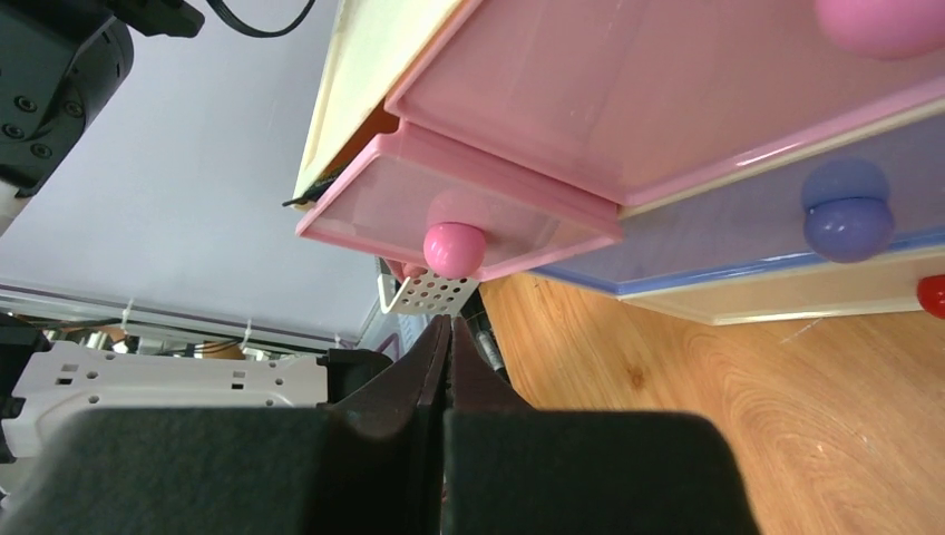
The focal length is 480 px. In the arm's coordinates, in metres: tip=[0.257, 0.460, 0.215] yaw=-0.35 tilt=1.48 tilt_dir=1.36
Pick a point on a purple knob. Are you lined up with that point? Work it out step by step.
Purple knob: pixel (848, 223)
Where the gripper would land, going straight down: (770, 413)
Error right in the picture: about 0.090 m
Error up in the picture: about 0.012 m
Picture right, in the arm's axes = (cos(yaw), sin(yaw)) = (cos(-0.35), sin(-0.35)) = (0.939, -0.343)
Picture up, in the arm's axes = (-sin(yaw), cos(yaw)) = (0.343, 0.939)
Move = error right * picture right + error up * picture up = 0.090 * (0.939, -0.343) + 0.012 * (0.343, 0.939) = (0.089, -0.020) m
Goal = tip + move = (0.257, 0.460) + (0.089, -0.020) = (0.346, 0.440) m
Distance to move = sqrt(0.089^2 + (-0.020)^2) = 0.091 m
Lined up (within 0.02 m)? 0.091 >= 0.02, so no
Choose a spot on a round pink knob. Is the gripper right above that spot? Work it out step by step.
Round pink knob: pixel (454, 244)
Where the gripper would land, going straight down: (770, 413)
Error right in the picture: about 0.018 m, ignoring height (the point only appears left of the landing spot because of the viewpoint)
Error up in the picture: about 0.017 m
Picture right, in the arm's axes = (cos(yaw), sin(yaw)) = (cos(-0.35), sin(-0.35)) = (0.939, -0.343)
Picture up, in the arm's axes = (-sin(yaw), cos(yaw)) = (0.343, 0.939)
Move = error right * picture right + error up * picture up = 0.018 * (0.939, -0.343) + 0.017 * (0.343, 0.939) = (0.023, 0.010) m
Goal = tip + move = (0.257, 0.460) + (0.023, 0.010) = (0.280, 0.470) m
Distance to move = sqrt(0.023^2 + 0.010^2) = 0.025 m
Lined up (within 0.02 m)? 0.025 >= 0.02, so no
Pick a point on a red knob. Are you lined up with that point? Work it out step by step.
Red knob: pixel (929, 290)
Where the gripper would land, going straight down: (770, 413)
Error right in the picture: about 0.087 m
Error up in the picture: about 0.015 m
Picture right, in the arm's axes = (cos(yaw), sin(yaw)) = (cos(-0.35), sin(-0.35)) = (0.939, -0.343)
Picture up, in the arm's axes = (-sin(yaw), cos(yaw)) = (0.343, 0.939)
Move = error right * picture right + error up * picture up = 0.087 * (0.939, -0.343) + 0.015 * (0.343, 0.939) = (0.087, -0.016) m
Goal = tip + move = (0.257, 0.460) + (0.087, -0.016) = (0.344, 0.444) m
Distance to move = sqrt(0.087^2 + (-0.016)^2) = 0.088 m
Lined up (within 0.02 m)? 0.088 >= 0.02, so no
